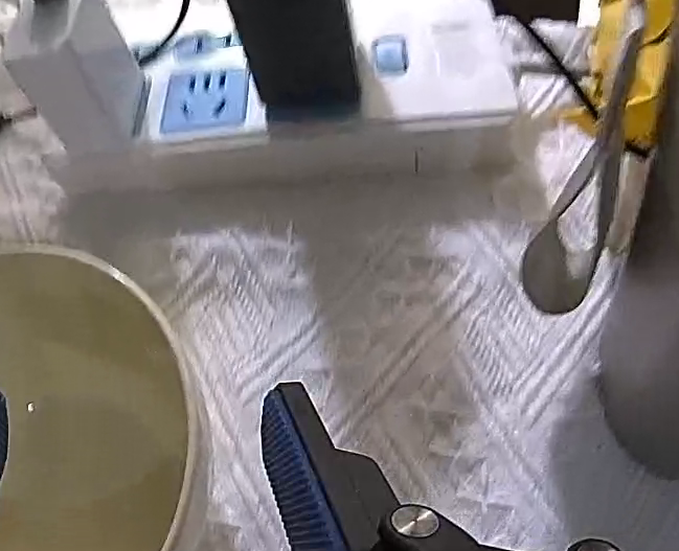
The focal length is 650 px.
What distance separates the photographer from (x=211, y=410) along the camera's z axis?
0.202m

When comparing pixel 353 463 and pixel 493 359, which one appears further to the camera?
pixel 493 359

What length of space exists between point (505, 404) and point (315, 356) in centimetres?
6.4

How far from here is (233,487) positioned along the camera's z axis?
190mm

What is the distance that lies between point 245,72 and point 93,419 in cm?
14.0

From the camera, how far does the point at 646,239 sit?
136 millimetres

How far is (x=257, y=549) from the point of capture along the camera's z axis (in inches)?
7.10

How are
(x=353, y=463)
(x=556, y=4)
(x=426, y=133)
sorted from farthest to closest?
(x=556, y=4), (x=426, y=133), (x=353, y=463)

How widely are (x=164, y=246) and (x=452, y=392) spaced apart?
11.8 centimetres

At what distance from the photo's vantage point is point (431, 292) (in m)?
0.215

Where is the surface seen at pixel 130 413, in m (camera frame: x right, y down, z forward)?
(-0.063, 0.043, 0.187)

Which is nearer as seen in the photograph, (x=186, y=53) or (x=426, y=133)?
(x=426, y=133)

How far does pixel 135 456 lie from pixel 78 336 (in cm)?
4.4

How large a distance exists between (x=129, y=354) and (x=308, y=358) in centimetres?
6.1

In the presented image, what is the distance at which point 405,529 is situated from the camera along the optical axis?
8.2 centimetres

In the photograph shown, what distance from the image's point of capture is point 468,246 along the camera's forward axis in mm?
222

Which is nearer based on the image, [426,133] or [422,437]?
[422,437]

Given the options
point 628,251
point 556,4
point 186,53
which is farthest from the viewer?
point 556,4

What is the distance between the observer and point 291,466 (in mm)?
100

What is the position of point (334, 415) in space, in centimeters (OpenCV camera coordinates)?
(0.0, 4.3, 19.9)

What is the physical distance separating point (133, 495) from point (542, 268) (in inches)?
5.42

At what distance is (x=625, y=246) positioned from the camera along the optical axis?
0.204 meters

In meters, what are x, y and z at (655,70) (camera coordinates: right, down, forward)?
(0.097, -0.055, 0.167)
